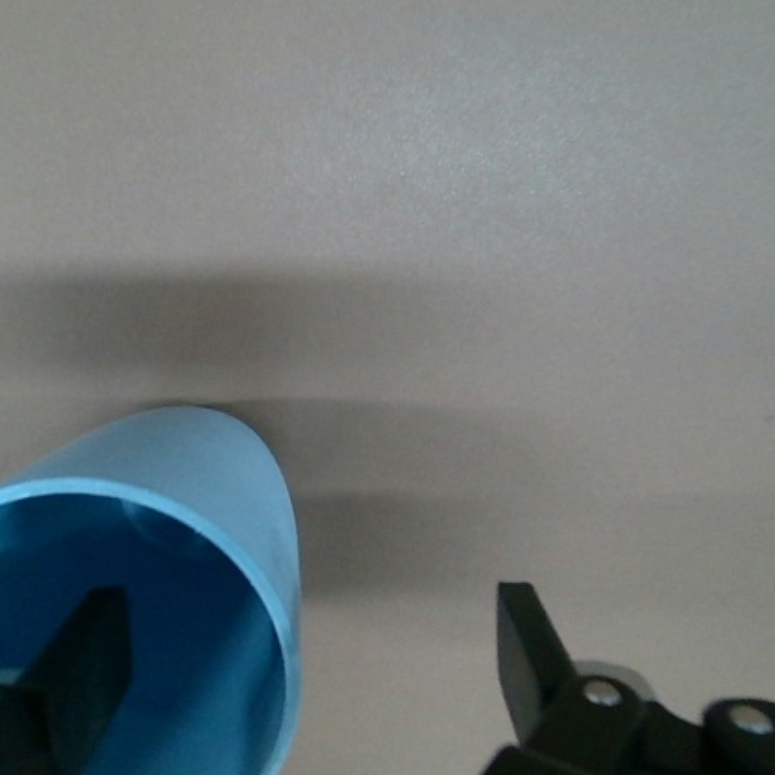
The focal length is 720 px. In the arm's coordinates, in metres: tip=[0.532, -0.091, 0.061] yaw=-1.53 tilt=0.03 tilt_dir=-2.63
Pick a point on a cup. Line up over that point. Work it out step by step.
Cup: pixel (189, 509)
Spot straight below the gripper: (312, 605)
Gap right in the picture ≈ -0.020 m
Gap up in the picture ≈ 0.035 m
Picture right, in the arm's axes = (cos(yaw), sin(yaw)) = (cos(-1.53), sin(-1.53)) = (0.041, -0.999)
Picture up, in the arm's axes = (-sin(yaw), cos(yaw)) = (0.999, 0.041)
Move = gap right * picture right + gap up * picture up = -0.020 * (0.041, -0.999) + 0.035 * (0.999, 0.041) = (0.034, 0.021) m
Target = tip + move = (0.532, -0.091) + (0.034, 0.021) = (0.566, -0.070) m
Length of the move = sqrt(0.034^2 + 0.021^2) = 0.040 m
Already lined up (within 0.02 m)? 0.040 >= 0.02, so no
